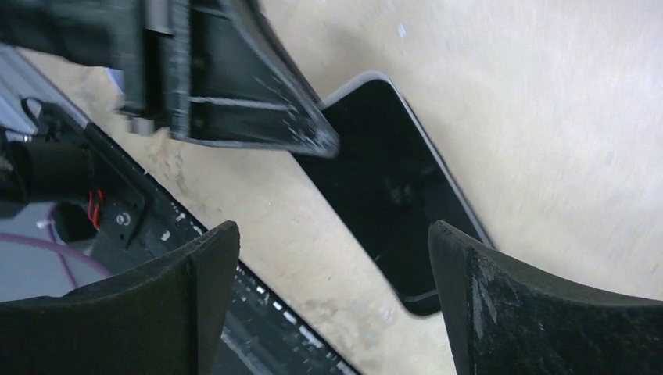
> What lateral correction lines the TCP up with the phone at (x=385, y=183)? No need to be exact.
Right by 0.03 m.
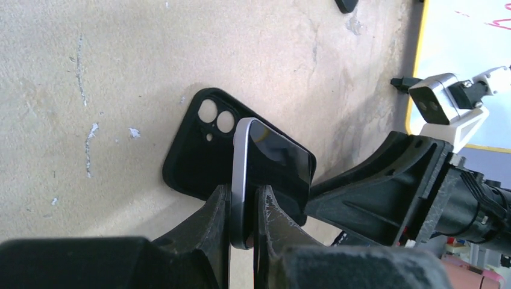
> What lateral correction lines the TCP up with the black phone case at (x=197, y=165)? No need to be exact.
Left by 0.04 m.
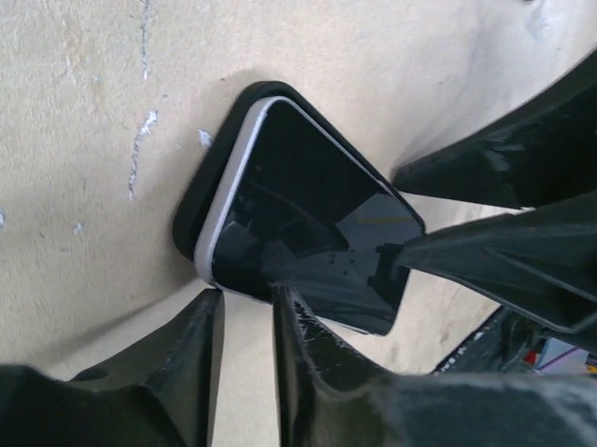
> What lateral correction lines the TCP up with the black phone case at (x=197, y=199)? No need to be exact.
Left by 0.02 m.
